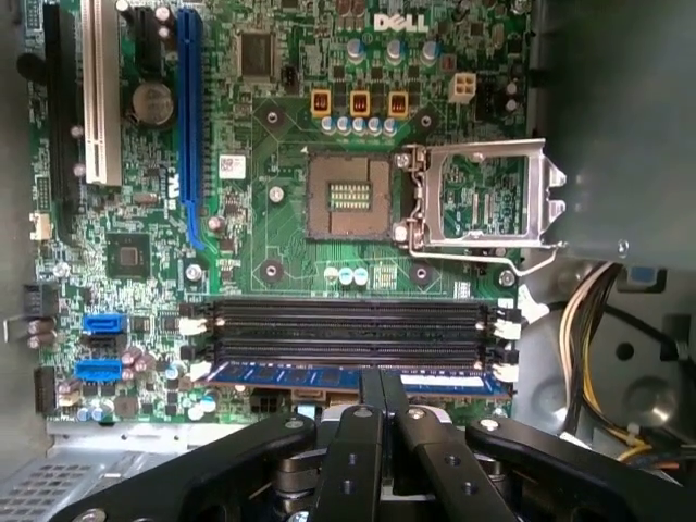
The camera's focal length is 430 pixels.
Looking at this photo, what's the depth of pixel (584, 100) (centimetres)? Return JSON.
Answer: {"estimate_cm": 17.7}
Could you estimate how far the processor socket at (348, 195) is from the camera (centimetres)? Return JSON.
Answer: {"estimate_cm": 21.2}
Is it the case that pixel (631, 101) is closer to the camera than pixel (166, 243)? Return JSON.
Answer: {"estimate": true}
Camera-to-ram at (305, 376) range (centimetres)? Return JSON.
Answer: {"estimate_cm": 20.1}
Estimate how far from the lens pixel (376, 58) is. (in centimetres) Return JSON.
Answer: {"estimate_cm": 20.7}
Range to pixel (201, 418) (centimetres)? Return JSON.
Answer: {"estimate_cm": 22.2}
